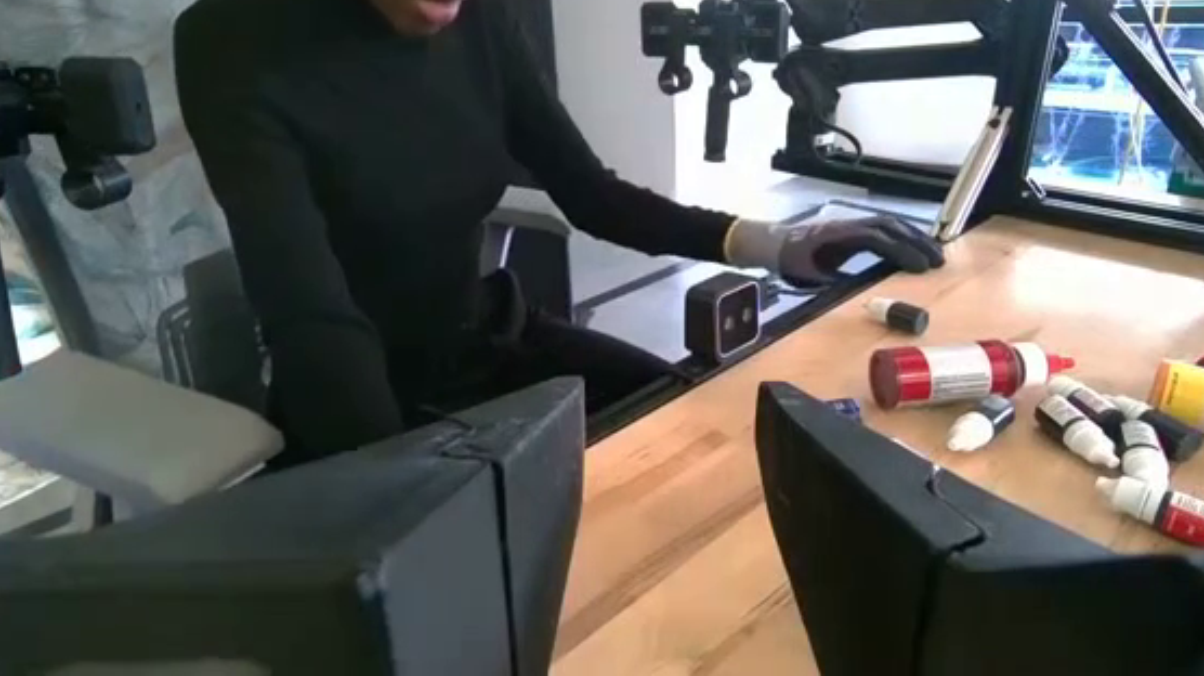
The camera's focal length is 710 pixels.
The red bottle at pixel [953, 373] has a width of 3.1 cm.
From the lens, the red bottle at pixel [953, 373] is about 39.6 cm away.
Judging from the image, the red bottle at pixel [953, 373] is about 12.4 cm long.
